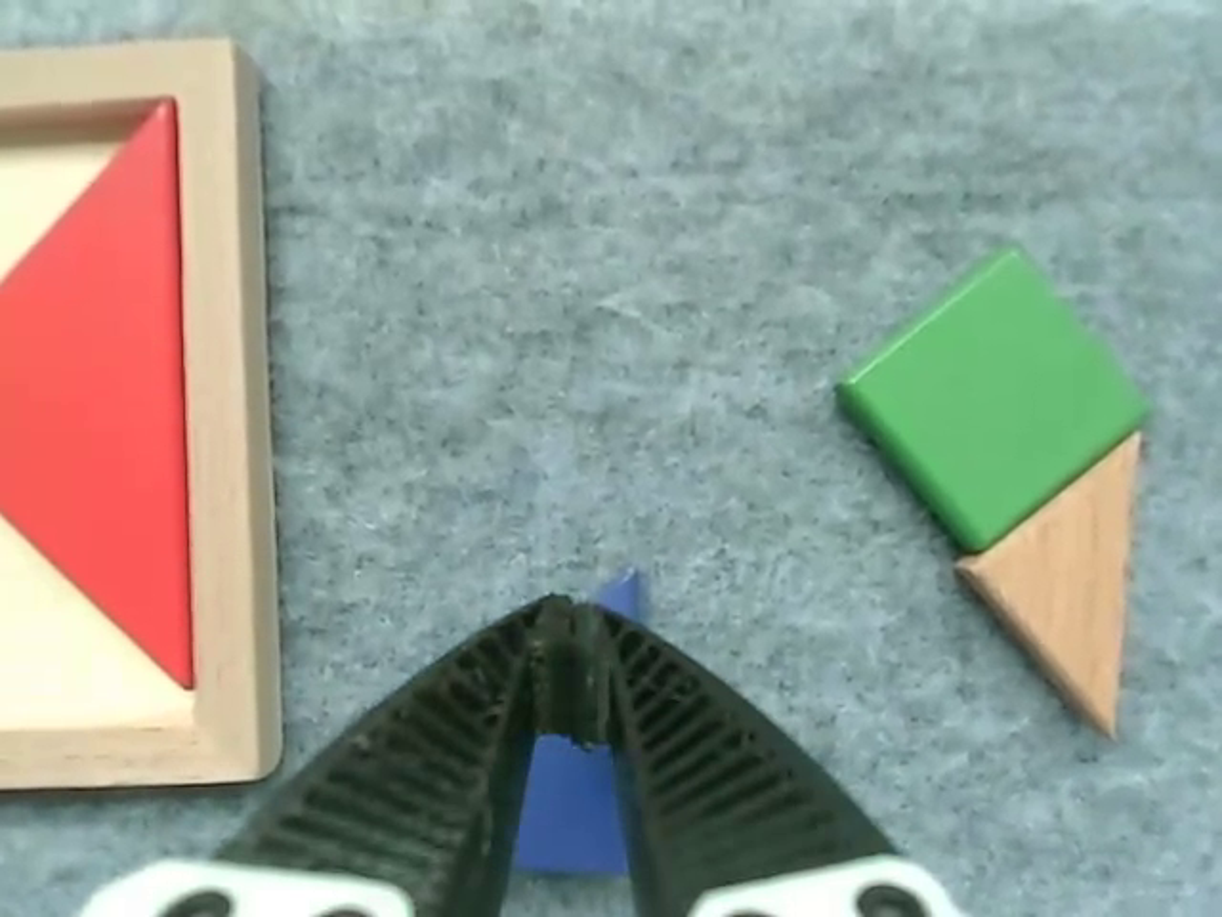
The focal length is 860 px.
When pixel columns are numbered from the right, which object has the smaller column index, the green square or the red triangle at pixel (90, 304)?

the green square

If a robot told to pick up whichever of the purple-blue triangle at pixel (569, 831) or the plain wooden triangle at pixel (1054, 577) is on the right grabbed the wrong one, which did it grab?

the purple-blue triangle

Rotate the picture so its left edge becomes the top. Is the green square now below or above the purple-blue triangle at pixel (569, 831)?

below

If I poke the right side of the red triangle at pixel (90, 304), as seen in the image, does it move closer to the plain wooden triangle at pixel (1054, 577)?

no

